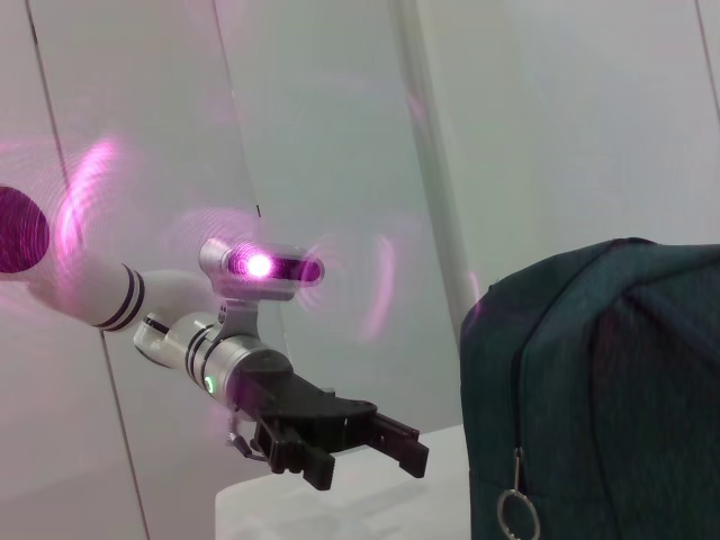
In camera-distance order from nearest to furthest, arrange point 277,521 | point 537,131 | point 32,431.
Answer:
point 277,521
point 537,131
point 32,431

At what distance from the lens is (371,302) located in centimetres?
144.8

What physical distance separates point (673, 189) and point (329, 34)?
84.6cm

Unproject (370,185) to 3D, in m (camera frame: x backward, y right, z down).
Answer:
(-1.403, 0.006, -0.181)

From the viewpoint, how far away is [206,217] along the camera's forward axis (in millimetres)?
1421

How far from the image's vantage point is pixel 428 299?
4.732ft

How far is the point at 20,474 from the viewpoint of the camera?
4.361ft

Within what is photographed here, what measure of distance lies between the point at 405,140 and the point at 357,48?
0.205 metres

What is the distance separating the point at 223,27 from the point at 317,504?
1.051m

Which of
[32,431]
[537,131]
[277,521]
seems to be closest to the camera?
[277,521]

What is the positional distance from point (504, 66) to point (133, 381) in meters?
0.932

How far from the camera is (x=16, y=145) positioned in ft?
4.457

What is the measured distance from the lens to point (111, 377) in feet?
4.507

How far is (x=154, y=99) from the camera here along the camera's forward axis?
139.2 centimetres

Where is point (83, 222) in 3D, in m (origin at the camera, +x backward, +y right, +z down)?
(-1.385, -0.572, -0.102)

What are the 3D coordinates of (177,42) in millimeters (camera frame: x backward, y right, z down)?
(-1388, -385, -466)

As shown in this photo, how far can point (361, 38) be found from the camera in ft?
4.492

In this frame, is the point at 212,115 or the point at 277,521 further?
the point at 212,115

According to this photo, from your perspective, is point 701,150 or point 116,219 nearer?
point 701,150

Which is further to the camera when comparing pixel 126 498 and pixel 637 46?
pixel 126 498

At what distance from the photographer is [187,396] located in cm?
141.1

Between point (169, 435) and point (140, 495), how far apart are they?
127 mm

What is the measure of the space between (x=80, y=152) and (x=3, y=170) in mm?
148
